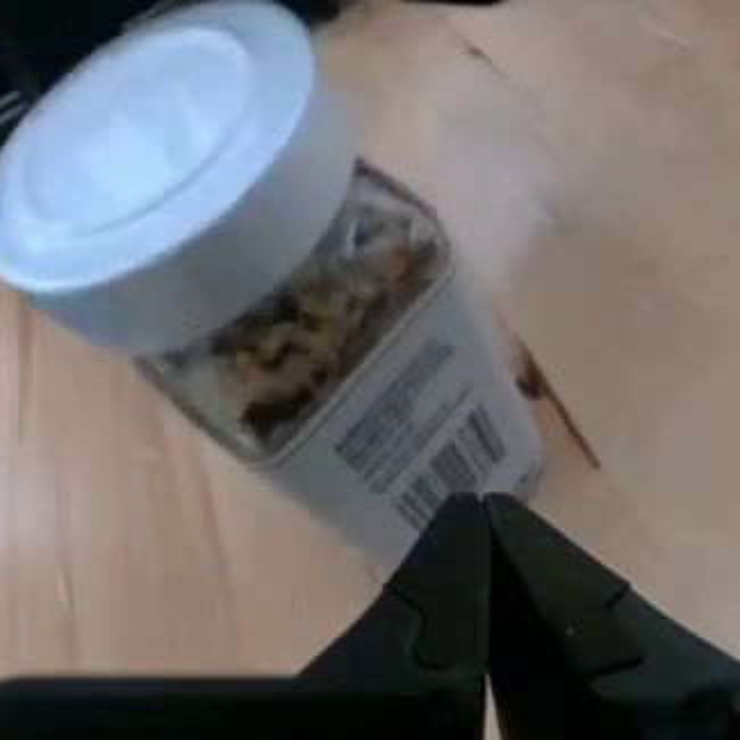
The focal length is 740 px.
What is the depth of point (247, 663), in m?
0.164
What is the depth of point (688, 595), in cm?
14.0
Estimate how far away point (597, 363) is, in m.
0.171
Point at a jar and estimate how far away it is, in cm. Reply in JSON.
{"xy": [194, 226], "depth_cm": 7.6}
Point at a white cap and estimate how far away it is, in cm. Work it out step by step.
Pixel: (174, 169)
Edge pixels: (23, 291), (315, 72)
Span in the image = sqrt((315 - 23)^2 + (291 - 72)^2) = 365 px
Physical span ≈ 4.1 cm
Depth = focal length * physical span / span in the image = 740 * 4.1 / 365 = 8.3 cm
